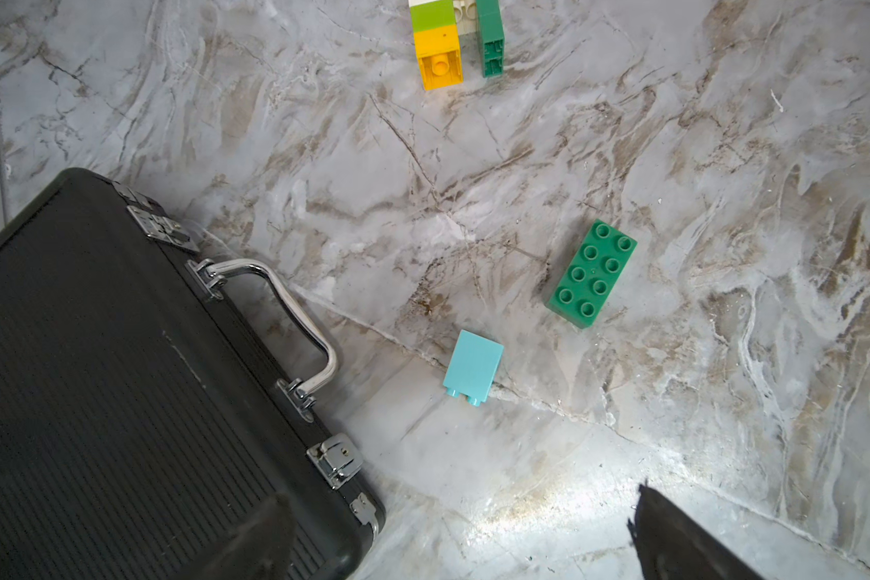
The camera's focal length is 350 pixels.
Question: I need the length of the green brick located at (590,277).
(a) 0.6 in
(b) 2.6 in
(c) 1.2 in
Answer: (b)

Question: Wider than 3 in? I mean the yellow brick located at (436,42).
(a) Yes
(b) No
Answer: (b)

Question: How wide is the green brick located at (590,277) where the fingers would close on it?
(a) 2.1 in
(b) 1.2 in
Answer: (b)

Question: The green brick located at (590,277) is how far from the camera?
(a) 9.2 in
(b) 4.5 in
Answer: (a)

